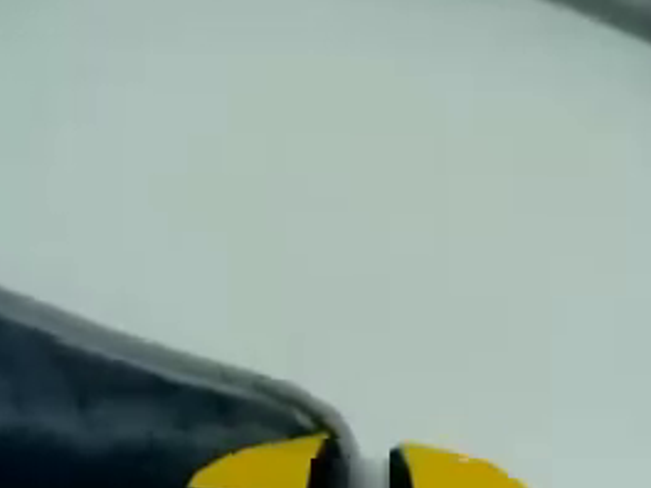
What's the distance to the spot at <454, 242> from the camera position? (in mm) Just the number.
194

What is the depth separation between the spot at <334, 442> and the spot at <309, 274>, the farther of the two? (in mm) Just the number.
63

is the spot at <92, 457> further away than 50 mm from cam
Yes.

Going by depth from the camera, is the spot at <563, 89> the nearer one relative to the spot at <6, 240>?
No.

